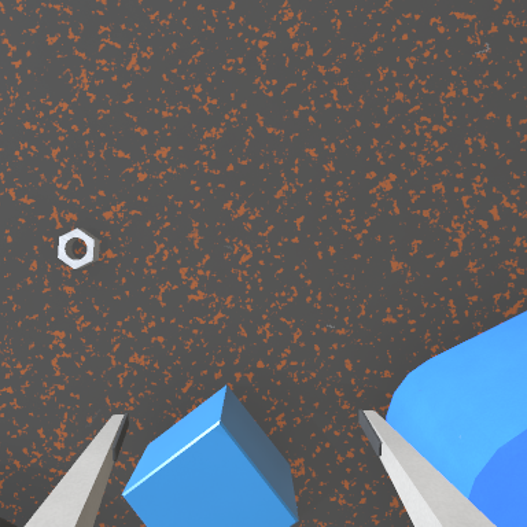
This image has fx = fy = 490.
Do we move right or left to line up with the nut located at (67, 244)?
To grasp the nut located at (67, 244), the jaws have to slide left.

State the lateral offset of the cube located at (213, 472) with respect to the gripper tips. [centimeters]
The lateral move that lines the hand up with the cube located at (213, 472) is 1.0 cm left.

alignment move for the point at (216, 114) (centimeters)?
To aim the arm at the point at (216, 114), jog it 0.9 cm left and 10.4 cm up.

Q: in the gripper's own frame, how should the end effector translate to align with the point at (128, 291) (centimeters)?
Lining the jaws up with the point at (128, 291) requires a translation of 5.0 cm left and 2.3 cm up.

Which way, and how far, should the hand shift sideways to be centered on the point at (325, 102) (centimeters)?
The arm's lateral step to align the jaws with the point at (325, 102) is 4.0 cm right.

